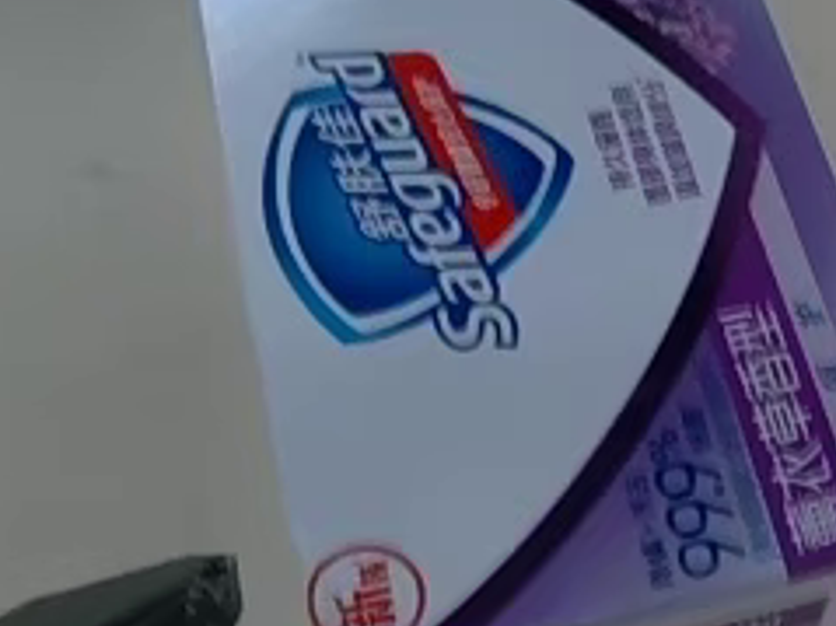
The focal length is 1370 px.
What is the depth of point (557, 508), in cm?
12.3
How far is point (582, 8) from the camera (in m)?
0.15
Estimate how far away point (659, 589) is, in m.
0.12
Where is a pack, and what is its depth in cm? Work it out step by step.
Location: (550, 222)
Endpoints: (245, 277), (821, 143)
Size in the image = √((821 − 245)² + (277 − 143)²) = 591 px
Physical size ≈ 5.9 cm
Distance = focal length × physical size / size in the image = 1370 × 5.9 / 591 = 13.7 cm
